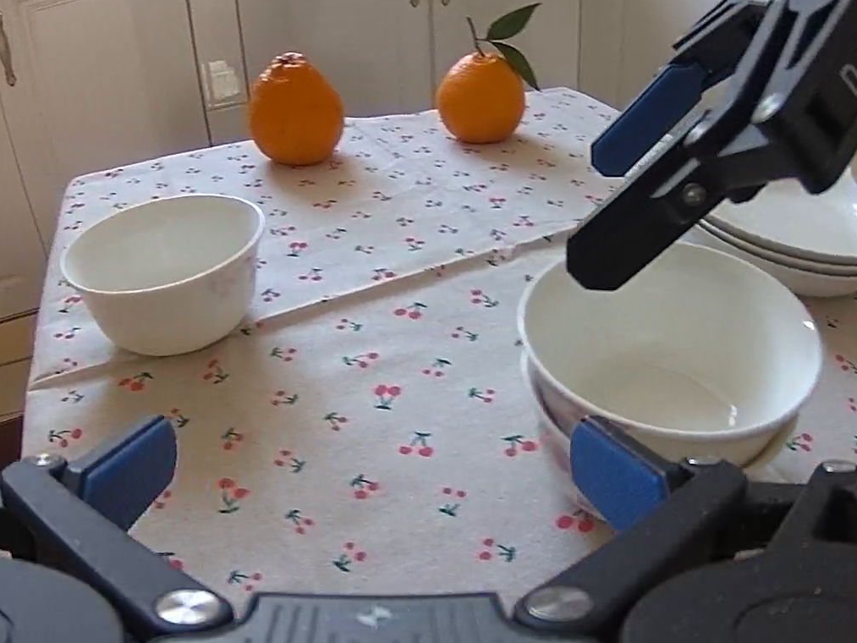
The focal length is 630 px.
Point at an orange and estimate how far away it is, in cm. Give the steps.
Position in the image: (293, 102)
Edges: (258, 79), (331, 153)
Span in pixels = √((331 - 258)² + (153 - 79)²) = 104 px
Physical span ≈ 8.8 cm
Depth = focal length · physical span / span in pixels = 630 · 8.8 / 104 = 53.3 cm
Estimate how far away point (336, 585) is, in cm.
20.8
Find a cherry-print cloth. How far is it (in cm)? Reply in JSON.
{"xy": [359, 442], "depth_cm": 26.8}
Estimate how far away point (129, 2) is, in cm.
97.9
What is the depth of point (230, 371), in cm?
31.0
